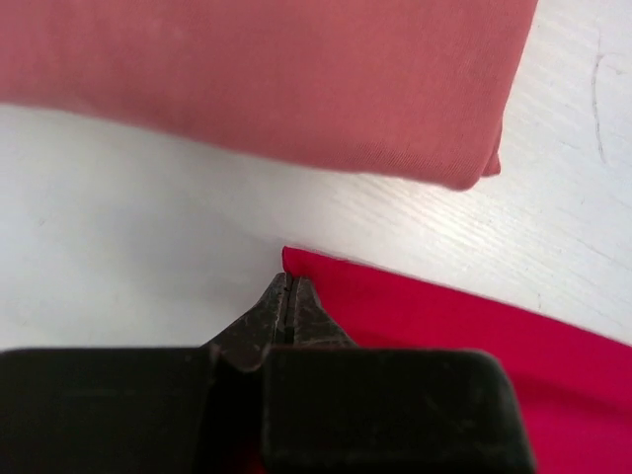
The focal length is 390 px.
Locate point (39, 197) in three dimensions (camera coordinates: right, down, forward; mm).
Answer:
(-105, -17, 150)

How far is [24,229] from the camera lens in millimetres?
152

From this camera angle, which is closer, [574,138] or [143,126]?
[143,126]

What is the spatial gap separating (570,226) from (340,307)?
100mm

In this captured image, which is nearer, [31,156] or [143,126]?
[143,126]

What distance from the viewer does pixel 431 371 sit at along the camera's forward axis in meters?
0.034

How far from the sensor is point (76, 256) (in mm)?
156

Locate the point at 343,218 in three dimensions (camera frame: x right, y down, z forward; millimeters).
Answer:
(14, -9, 155)

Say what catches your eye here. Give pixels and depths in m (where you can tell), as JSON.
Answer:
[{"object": "salmon shirt", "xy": [295, 79], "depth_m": 0.111}, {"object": "red shirt", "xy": [474, 346]}]

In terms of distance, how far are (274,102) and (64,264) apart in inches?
4.37

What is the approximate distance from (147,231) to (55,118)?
53 mm

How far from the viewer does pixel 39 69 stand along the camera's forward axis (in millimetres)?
106

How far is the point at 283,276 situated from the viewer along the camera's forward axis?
0.467 ft

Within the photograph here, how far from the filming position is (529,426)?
0.179 meters

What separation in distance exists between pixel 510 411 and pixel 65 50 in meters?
0.130

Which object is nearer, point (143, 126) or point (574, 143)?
point (143, 126)

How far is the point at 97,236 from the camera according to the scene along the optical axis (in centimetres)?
15.4

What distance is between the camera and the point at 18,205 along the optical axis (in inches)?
5.91
